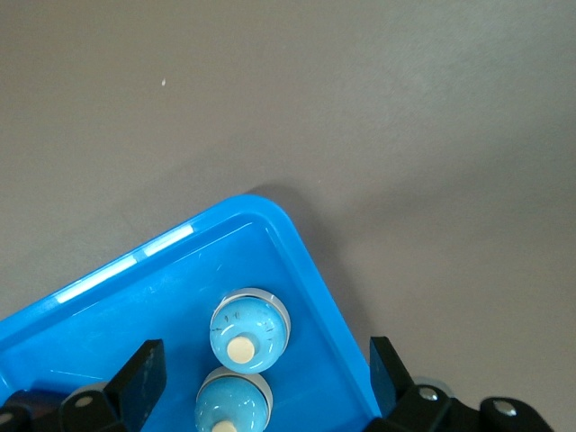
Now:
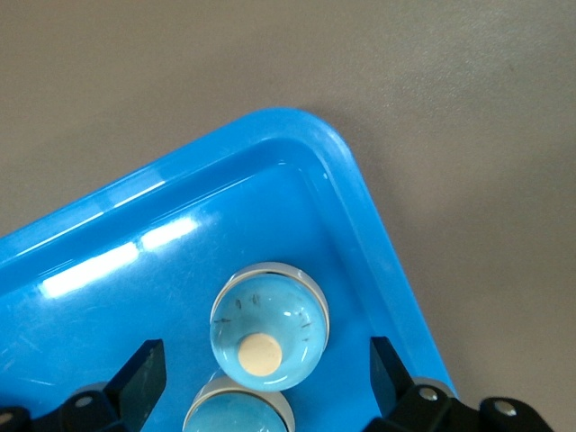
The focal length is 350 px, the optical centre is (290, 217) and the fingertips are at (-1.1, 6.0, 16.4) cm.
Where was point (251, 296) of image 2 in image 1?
[234, 313]
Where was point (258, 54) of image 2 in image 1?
[232, 151]
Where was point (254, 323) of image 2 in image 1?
[236, 330]
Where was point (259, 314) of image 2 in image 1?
[239, 324]
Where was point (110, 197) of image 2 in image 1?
[140, 254]
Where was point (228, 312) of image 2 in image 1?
[220, 324]
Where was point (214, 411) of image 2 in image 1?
[216, 389]
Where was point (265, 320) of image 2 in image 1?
[243, 328]
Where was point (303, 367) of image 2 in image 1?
[271, 356]
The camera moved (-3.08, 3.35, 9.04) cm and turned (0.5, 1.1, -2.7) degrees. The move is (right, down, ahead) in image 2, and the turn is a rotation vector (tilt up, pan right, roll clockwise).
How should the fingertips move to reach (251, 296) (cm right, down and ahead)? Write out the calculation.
In image 1: (234, 313)
Lens distortion: small
Corrected for the turn = (234, 313) rotated by (-0.5, -1.1, 2.7) degrees = (222, 314)
Parallax in x = 222 - 251 = -29 px
Pixels from centre = 222 - 290 = -68 px
Depth = (focal length * move right - pixels from centre * move ahead) / parallax = (350 * (-3.08) - (-68) * 9.04) / (-29) = (-1078 - (-614.72)) / (-29) = -463.28 / (-29) = 16.0 cm
Right of the camera = (x - centre x) * depth / focal length = (251 - 290) * 16.0 / 350 = -1.8 cm
Down from the camera = (y - centre y) * depth / focal length = (296 - 217) * 16.0 / 350 = 3.6 cm
From the fingertips = (right, down, depth) - fingertips = (-1.8, 3.6, 16.0) - (-1.1, 6.0, 16.4) = (-0.7, -2.4, -0.4) cm
Is that point where the fingertips would close? no
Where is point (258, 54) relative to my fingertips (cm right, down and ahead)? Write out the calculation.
In image 1: (232, 151)
Lens distortion: small
Corrected for the turn = (232, 151) rotated by (-0.5, -1.1, 2.7) degrees = (228, 151)
Parallax in y = 151 - 54 = 97 px
Pixels from centre = 151 - 217 = -66 px
Depth = (focal length * move down - pixels from centre * move ahead) / parallax = (350 * 3.35 - (-66) * 9.04) / 97 = (1172.5 - (-596.64)) / 97 = 1769.14 / 97 = 18.2 cm
Right of the camera = (x - centre x) * depth / focal length = (258 - 290) * 18.2 / 350 = -1.7 cm
Down from the camera = (y - centre y) * depth / focal length = (54 - 217) * 18.2 / 350 = -8.5 cm
From the fingertips = (right, down, depth) - fingertips = (-1.7, -8.5, 18.2) - (-1.1, 6.0, 16.4) = (-0.6, -14.5, 1.8) cm
Is that point where the fingertips would close? no
